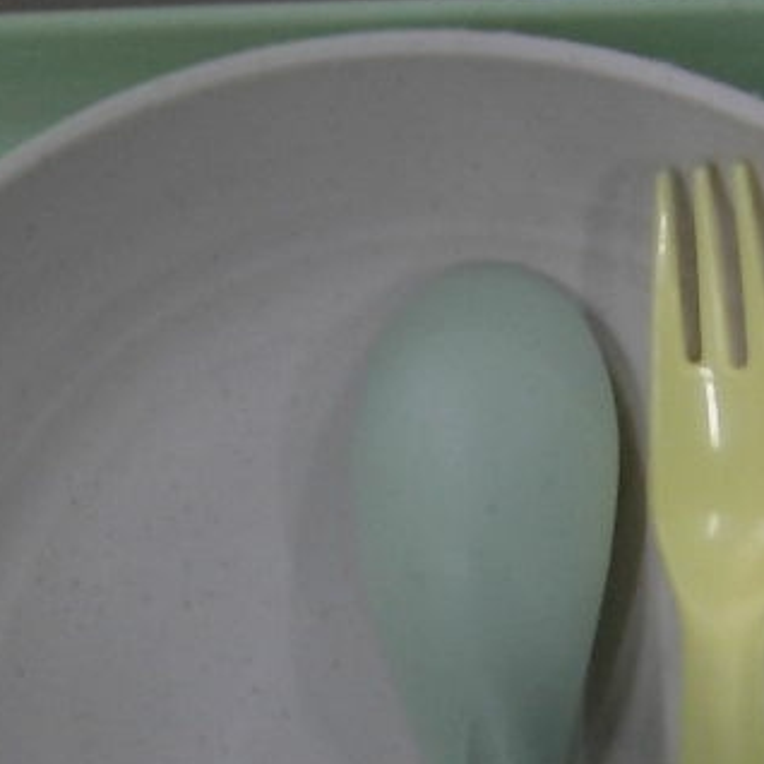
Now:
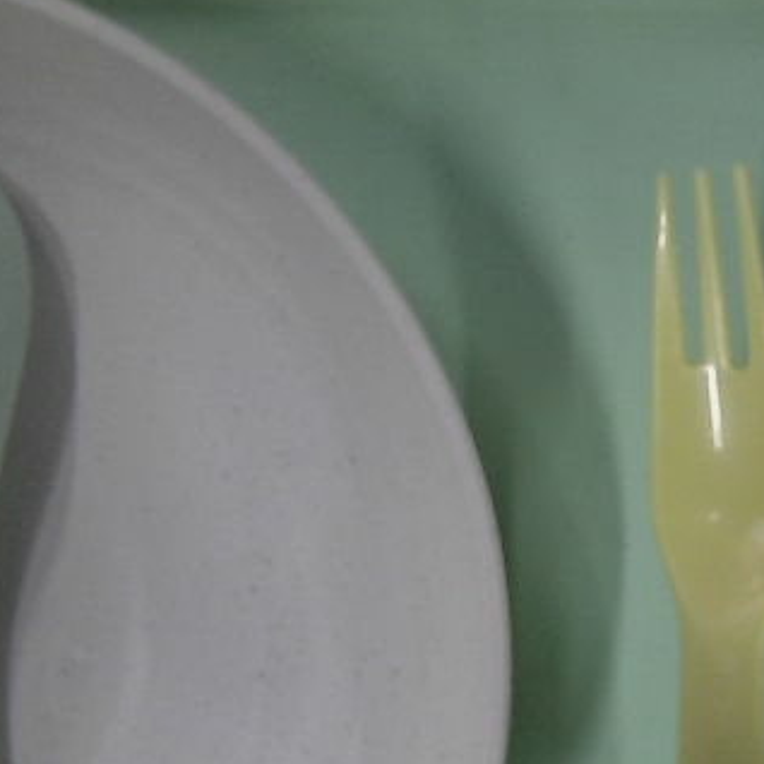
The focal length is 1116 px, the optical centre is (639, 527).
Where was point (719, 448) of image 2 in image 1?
moved
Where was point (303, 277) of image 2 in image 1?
out of view
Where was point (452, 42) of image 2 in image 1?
out of view
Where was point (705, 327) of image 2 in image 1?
moved
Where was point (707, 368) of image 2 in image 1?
moved
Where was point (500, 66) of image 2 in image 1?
out of view
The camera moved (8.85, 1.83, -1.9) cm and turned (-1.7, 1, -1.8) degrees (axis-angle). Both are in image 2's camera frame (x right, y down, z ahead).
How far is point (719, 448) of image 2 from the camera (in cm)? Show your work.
Same point in image 1: it moved, so can't triangulate
Depth by eye ≈ 15.8 cm
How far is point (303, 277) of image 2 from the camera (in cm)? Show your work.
Same point in image 1: out of view, so can't triangulate
Depth by eye ≈ 16.6 cm
